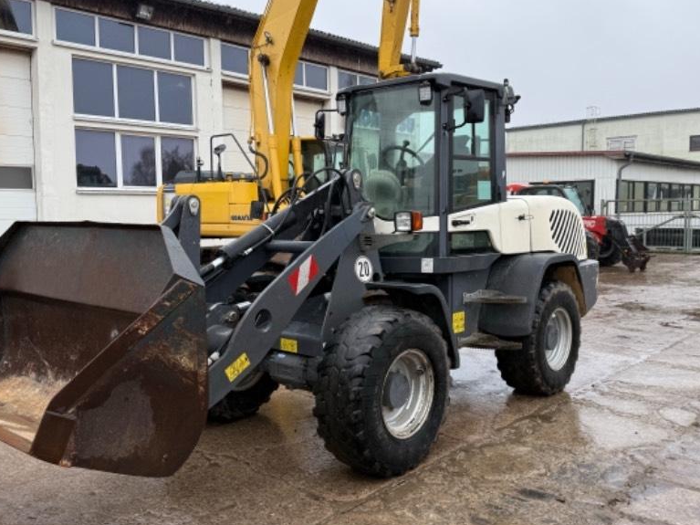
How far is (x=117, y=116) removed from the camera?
15037 millimetres

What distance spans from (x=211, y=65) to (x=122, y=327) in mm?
14141

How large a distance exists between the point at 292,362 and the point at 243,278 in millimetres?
700

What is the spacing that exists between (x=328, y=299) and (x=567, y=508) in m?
1.74

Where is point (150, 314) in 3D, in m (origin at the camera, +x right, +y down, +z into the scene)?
(-0.82, 0.21, 2.85)

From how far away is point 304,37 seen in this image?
965cm

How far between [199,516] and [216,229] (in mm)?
7326

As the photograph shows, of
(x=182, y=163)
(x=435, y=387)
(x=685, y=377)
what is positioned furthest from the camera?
(x=182, y=163)

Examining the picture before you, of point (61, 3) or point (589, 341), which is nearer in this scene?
point (589, 341)

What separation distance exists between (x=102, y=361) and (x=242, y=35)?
619 inches

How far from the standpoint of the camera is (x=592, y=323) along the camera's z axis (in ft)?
30.9

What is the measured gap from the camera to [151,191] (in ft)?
51.4

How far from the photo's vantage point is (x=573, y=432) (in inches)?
194

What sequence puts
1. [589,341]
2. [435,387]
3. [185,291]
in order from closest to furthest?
[185,291] → [435,387] → [589,341]

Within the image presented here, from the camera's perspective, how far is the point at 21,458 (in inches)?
175

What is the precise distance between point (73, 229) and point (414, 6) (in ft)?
20.6

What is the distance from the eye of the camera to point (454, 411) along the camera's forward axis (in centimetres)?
546

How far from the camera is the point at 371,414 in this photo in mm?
3838

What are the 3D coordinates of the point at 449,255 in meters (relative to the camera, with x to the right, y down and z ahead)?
(0.71, -0.05, 4.95)

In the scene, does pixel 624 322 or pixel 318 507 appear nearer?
pixel 318 507

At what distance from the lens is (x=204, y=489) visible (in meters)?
3.97

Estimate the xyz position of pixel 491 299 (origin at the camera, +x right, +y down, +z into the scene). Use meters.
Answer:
(1.06, 0.28, 5.20)
